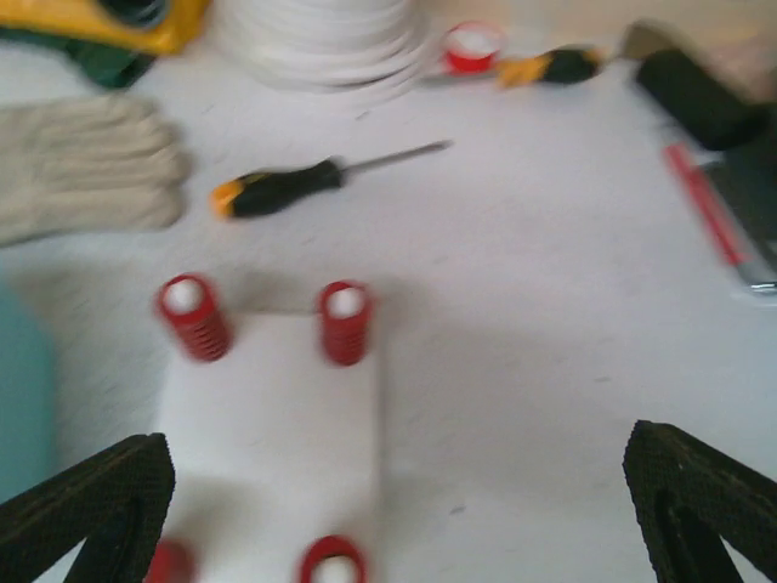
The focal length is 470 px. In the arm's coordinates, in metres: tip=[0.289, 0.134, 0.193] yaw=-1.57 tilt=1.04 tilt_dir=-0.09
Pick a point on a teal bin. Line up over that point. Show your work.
Teal bin: pixel (28, 379)
Where the gripper would land: (347, 533)
Gap right in the image ≈ -0.169 m
Gap up in the image ≈ 0.066 m
Image right, in the arm's axes = (cos(yaw), sin(yaw)) = (cos(-1.57), sin(-1.57)) = (0.001, -1.000)
Image up, in the arm's axes = (-sin(yaw), cos(yaw)) = (1.000, 0.001)
Move = gap right × image right + gap up × image up = -0.169 × (0.001, -1.000) + 0.066 × (1.000, 0.001) = (0.066, 0.169) m
Target = tip + move = (0.289, 0.134) + (0.066, 0.169) = (0.355, 0.303) m
Length of the move = √(0.066² + 0.169²) = 0.181 m
Already lined up (within 0.02 m)? 0.181 ≥ 0.02, so no
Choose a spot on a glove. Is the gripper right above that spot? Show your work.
Glove: pixel (92, 163)
Where the gripper would land: (347, 533)
Gap right in the image ≈ -0.191 m
Gap up in the image ≈ 0.227 m
Image right, in the arm's axes = (cos(yaw), sin(yaw)) = (cos(-1.57), sin(-1.57)) = (0.001, -1.000)
Image up, in the arm's axes = (-sin(yaw), cos(yaw)) = (1.000, 0.001)
Move = gap right × image right + gap up × image up = -0.191 × (0.001, -1.000) + 0.227 × (1.000, 0.001) = (0.227, 0.191) m
Target = tip + move = (0.289, 0.134) + (0.227, 0.191) = (0.516, 0.325) m
Length of the move = √(0.227² + 0.191²) = 0.297 m
Lined up (within 0.02 m)? 0.297 ≥ 0.02, so no
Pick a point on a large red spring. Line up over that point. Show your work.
Large red spring: pixel (187, 306)
Where the gripper would land: (347, 533)
Gap right in the image ≈ -0.088 m
Gap up in the image ≈ 0.095 m
Image right, in the arm's axes = (cos(yaw), sin(yaw)) = (cos(-1.57), sin(-1.57)) = (0.001, -1.000)
Image up, in the arm's axes = (-sin(yaw), cos(yaw)) = (1.000, 0.001)
Move = gap right × image right + gap up × image up = -0.088 × (0.001, -1.000) + 0.095 × (1.000, 0.001) = (0.095, 0.088) m
Target = tip + move = (0.289, 0.134) + (0.095, 0.088) = (0.384, 0.222) m
Length of the move = √(0.095² + 0.088²) = 0.129 m
Already lined up (within 0.02 m)? 0.129 ≥ 0.02, so no
